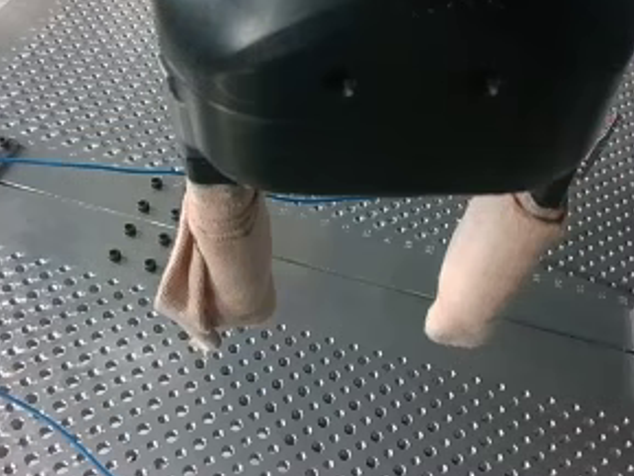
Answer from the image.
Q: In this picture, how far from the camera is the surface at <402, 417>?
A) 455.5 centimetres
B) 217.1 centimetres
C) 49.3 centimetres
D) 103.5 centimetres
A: C
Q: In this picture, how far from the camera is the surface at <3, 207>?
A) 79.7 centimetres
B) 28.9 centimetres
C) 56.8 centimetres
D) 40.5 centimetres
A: C
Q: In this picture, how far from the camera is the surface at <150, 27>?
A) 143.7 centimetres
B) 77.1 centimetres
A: B
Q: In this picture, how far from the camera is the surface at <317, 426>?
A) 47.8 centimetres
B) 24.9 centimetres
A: A
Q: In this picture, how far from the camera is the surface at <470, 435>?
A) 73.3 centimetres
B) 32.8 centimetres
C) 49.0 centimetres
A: C
